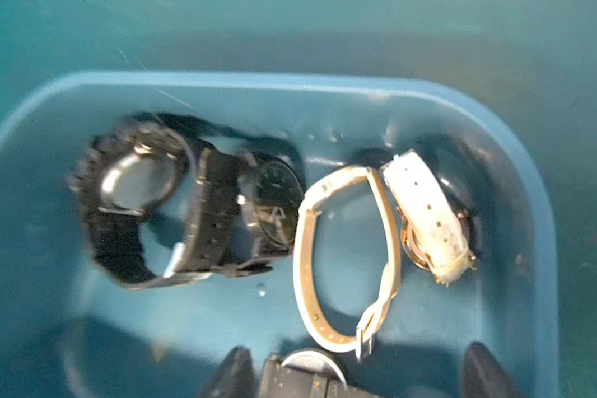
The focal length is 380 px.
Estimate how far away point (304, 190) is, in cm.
18.8
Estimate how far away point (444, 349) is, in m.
0.166
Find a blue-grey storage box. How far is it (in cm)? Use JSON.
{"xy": [59, 366], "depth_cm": 19.4}
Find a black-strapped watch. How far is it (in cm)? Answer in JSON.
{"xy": [149, 154], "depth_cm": 18.2}
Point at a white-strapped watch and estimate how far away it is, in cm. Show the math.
Position in the image: (339, 342)
Edges: (293, 263), (400, 263)
Span in pixels = 400 - 293 = 107 px
True span ≈ 4.8 cm
Depth = focal length * true span / span in pixels = 380 * 4.8 / 107 = 17.0 cm
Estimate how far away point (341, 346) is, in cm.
16.6
